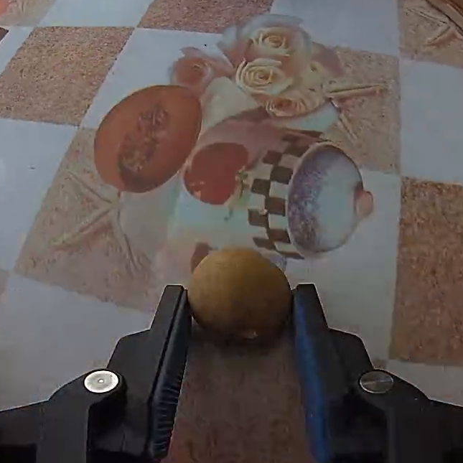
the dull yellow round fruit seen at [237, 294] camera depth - 0.11 metres
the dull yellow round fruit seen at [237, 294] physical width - 0.03 metres
